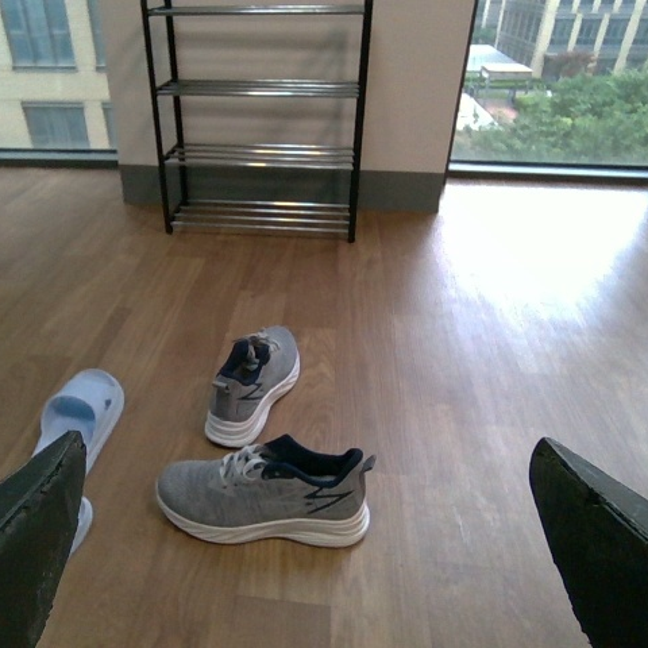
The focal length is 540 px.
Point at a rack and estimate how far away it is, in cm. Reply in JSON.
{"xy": [313, 216], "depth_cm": 153.8}
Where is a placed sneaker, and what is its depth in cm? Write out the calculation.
Position in the image: (278, 489)
Opposite edges: (157, 486), (364, 492)
Apparent span = sqrt((364 - 157)**2 + (492 - 486)**2) = 207 px
Actual span ~ 25.6 cm
Depth = focal length * actual span / apparent span = 540 * 25.6 / 207 = 66.8 cm
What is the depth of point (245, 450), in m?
0.660
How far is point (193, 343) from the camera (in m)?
0.997
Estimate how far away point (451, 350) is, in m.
0.972
